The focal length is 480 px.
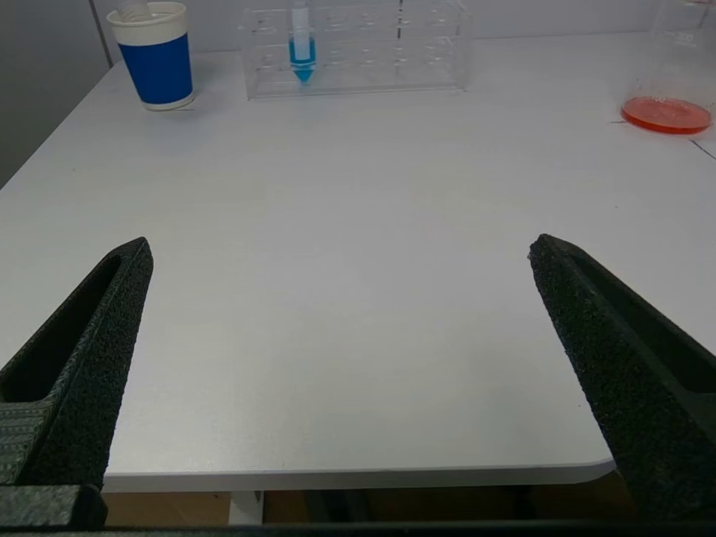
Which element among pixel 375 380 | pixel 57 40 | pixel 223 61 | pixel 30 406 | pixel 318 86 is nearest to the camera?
pixel 30 406

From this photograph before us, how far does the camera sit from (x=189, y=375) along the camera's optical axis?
250 mm

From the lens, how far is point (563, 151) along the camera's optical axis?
433 millimetres

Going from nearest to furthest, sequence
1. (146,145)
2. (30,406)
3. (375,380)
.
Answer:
(30,406)
(375,380)
(146,145)

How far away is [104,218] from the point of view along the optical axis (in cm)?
35.2

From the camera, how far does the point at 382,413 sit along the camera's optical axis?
238mm

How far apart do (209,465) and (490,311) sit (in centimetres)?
17.5

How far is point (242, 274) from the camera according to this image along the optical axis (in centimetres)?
30.9

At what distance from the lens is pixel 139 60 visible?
45.8cm

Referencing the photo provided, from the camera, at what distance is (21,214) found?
0.356m

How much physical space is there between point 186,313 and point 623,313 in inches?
9.47

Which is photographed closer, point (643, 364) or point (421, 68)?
point (643, 364)

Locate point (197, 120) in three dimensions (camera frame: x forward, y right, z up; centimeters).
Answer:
(48.3, -16.7, 15.4)

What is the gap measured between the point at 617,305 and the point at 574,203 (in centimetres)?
29.6

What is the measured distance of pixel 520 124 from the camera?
47.1 cm

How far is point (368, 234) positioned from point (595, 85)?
36.4cm

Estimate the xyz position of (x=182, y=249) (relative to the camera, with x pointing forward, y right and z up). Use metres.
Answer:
(0.326, -0.123, 0.013)

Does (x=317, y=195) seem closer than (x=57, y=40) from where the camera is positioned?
Yes

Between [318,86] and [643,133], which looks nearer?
[643,133]

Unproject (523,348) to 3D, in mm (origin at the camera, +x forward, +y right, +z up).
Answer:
(270, 88, -43)

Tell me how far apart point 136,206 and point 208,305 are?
134 mm

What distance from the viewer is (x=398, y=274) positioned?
1.021ft

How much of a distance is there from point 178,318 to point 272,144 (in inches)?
8.67
